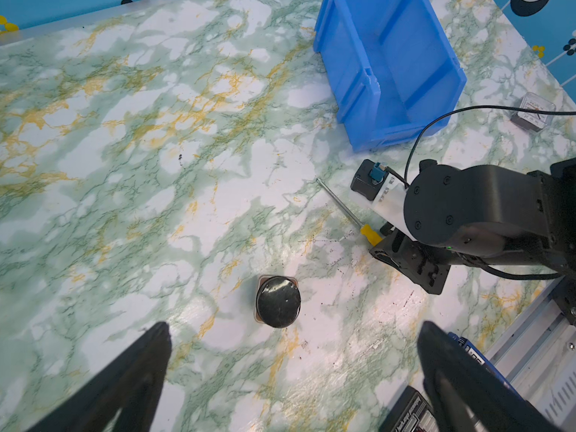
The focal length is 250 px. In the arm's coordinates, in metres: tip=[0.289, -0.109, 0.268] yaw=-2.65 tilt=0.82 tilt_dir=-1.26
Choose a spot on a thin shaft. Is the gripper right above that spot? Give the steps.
Thin shaft: pixel (340, 204)
Where the gripper would land: (254, 305)
Error right in the picture ≈ 0.133 m
Error up in the picture ≈ 0.128 m
Picture right, in the arm's axes = (cos(yaw), sin(yaw)) = (cos(-2.65), sin(-2.65)) = (-0.882, -0.472)
Picture up, in the arm's axes = (-sin(yaw), cos(yaw)) = (0.472, -0.882)
Move = error right · picture right + error up · picture up = 0.133 · (-0.882, -0.472) + 0.128 · (0.472, -0.882) = (-0.057, -0.176) m
New position = tip + move = (0.289, -0.109) + (-0.057, -0.176) = (0.232, -0.285) m
Distance to move = √((-0.057)² + (-0.176)²) = 0.185 m
Lined up (within 0.02 m)? 0.185 ≥ 0.02, so no
